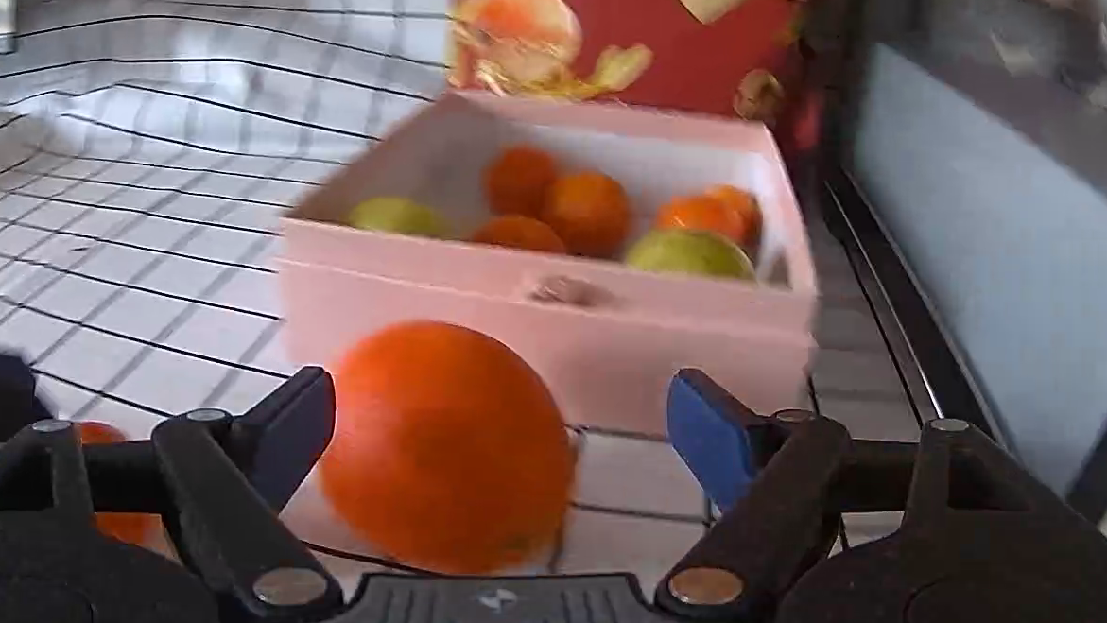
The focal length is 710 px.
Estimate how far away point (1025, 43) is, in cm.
31.8
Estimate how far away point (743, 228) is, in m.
0.361
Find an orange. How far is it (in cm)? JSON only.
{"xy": [587, 213], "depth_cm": 35.1}
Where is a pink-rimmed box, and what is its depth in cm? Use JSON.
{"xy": [609, 354], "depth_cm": 23.4}
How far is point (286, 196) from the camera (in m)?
0.435
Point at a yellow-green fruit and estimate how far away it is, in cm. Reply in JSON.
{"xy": [682, 251], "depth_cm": 26.3}
